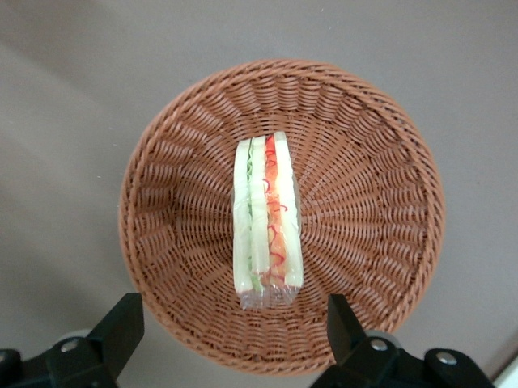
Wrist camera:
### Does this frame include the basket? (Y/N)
Y.

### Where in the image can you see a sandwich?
(267,218)

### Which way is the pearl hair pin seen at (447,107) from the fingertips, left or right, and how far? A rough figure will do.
This image doesn't seem to have a pearl hair pin in it.

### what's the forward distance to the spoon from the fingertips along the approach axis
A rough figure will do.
This photo doesn't show any spoon.

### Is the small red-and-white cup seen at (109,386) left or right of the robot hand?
I don't see the small red-and-white cup anywhere in the frame.

